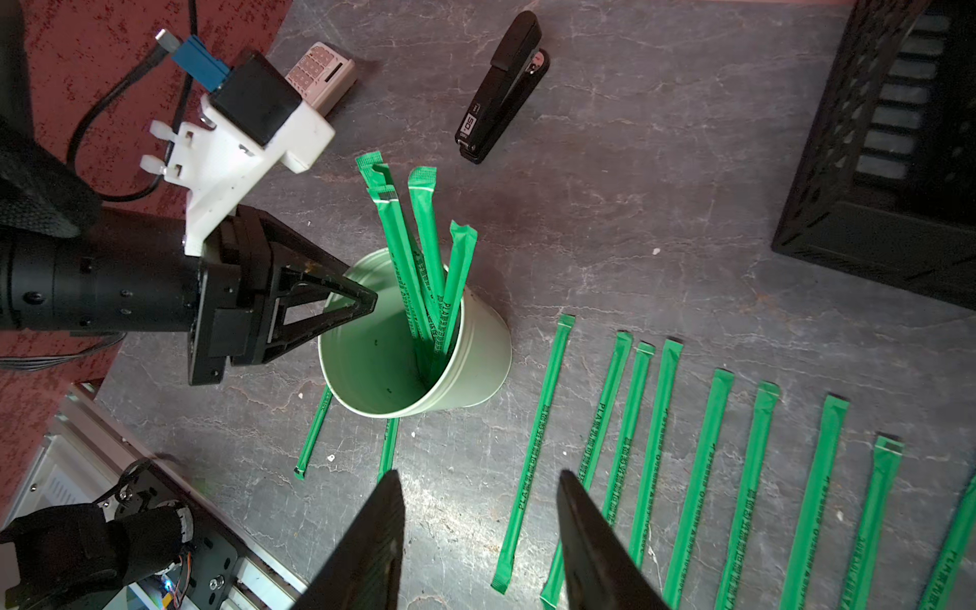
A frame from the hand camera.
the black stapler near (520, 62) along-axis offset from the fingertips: 38 cm
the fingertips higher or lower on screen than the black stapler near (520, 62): lower
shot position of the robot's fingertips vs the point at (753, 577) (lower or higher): higher
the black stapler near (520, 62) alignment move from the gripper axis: 4 cm right / 14 cm up
